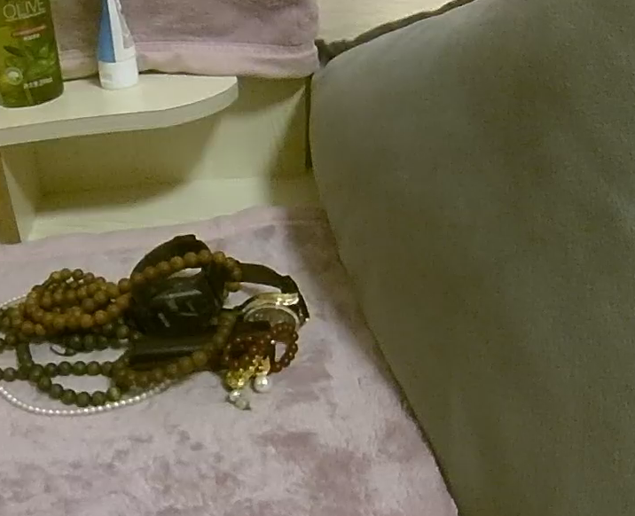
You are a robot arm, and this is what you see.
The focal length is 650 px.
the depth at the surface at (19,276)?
Measured from the camera, the surface at (19,276) is 15.9 inches away.

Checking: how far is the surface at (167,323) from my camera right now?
The distance between the lens and the surface at (167,323) is 13.9 inches.

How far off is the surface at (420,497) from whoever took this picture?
Along the camera's viewing axis, the surface at (420,497) is 11.3 inches out.

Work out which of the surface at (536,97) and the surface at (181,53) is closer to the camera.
Checking the surface at (536,97) against the surface at (181,53), the one with less depth is the surface at (536,97).

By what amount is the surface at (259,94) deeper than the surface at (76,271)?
From the camera, the surface at (259,94) is more distant than the surface at (76,271) by 4.6 inches.

